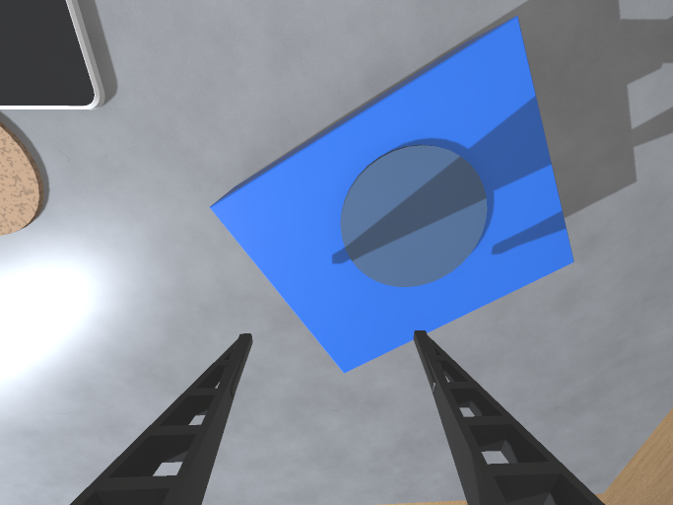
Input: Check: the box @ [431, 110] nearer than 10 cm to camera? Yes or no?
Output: no
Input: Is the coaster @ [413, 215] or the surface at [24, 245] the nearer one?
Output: the coaster @ [413, 215]
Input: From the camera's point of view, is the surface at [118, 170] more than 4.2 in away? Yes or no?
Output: yes
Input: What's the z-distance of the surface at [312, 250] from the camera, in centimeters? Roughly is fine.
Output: roughly 18 cm
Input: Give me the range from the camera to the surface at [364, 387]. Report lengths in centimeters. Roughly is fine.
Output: roughly 31 cm
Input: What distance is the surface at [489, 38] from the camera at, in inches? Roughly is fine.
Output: roughly 5 in
